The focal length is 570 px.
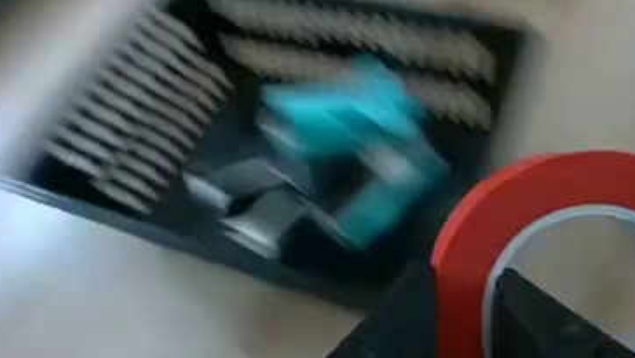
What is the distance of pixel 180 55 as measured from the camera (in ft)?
0.83

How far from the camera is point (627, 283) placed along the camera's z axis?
18.4 centimetres

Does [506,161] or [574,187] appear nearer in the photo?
[574,187]

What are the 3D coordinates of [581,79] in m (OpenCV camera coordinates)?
(0.115, -0.044, 0.232)

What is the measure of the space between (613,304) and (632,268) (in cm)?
1.6

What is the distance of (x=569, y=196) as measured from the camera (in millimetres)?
94

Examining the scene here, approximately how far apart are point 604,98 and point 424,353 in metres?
0.20

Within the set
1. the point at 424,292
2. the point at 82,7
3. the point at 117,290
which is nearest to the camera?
the point at 424,292

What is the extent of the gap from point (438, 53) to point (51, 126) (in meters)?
0.14

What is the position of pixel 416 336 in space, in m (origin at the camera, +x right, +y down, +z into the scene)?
(0.013, 0.021, 0.074)

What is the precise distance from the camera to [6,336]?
0.24m

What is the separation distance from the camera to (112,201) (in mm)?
236

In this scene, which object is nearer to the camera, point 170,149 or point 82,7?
point 170,149

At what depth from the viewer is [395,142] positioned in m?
0.21

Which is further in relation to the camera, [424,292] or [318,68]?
[318,68]

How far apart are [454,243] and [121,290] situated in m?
0.17

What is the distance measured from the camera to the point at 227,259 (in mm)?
170

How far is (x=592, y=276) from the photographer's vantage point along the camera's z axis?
0.19 metres

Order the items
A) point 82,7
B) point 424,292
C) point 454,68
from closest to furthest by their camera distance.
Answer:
point 424,292 → point 454,68 → point 82,7

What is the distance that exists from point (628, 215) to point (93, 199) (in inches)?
7.64

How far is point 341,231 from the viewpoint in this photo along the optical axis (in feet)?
0.65

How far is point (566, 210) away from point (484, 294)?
2.1cm

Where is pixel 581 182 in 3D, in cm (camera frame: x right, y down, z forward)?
(4.7, 0.1, 9.4)
